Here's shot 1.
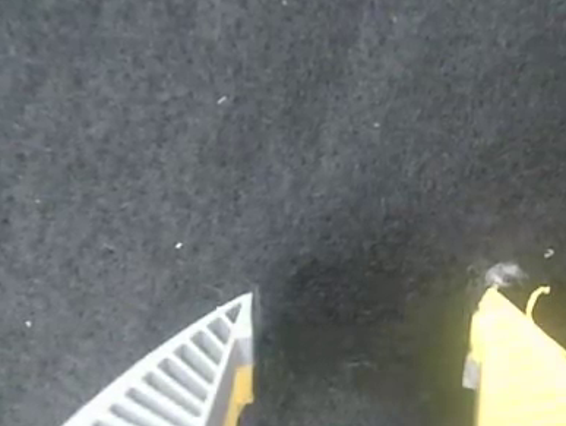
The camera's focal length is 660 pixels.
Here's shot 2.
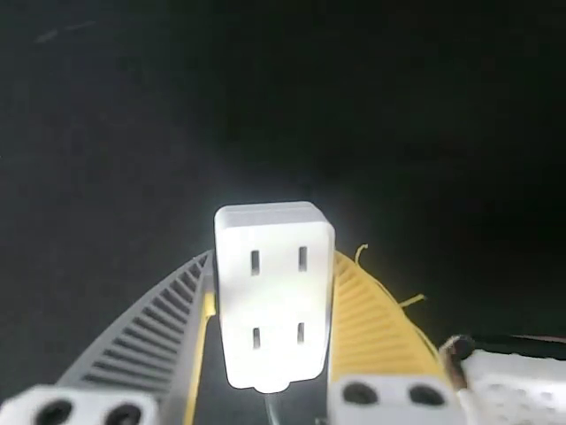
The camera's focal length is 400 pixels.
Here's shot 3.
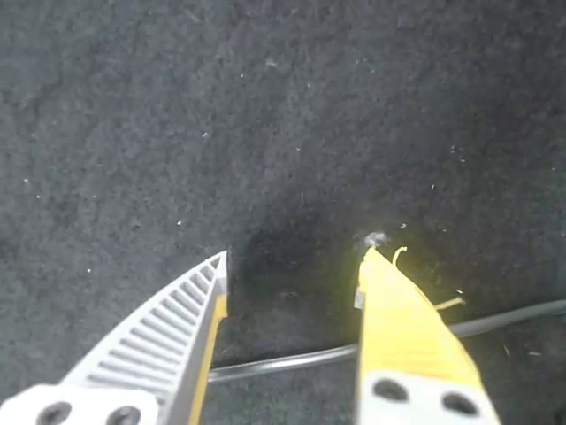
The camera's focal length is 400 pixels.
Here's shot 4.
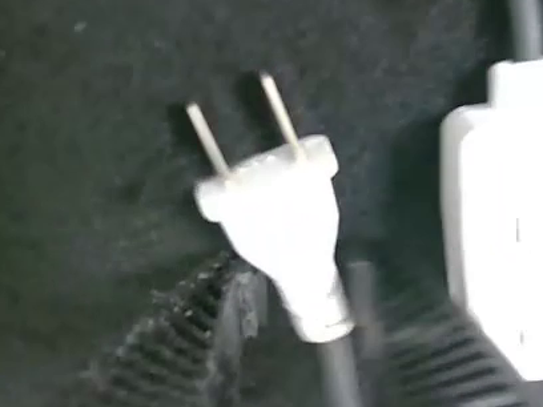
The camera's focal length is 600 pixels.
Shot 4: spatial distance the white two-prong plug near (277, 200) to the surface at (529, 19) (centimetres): 5
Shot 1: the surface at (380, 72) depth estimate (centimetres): 13
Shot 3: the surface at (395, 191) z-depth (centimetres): 13
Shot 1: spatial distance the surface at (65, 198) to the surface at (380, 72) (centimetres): 7
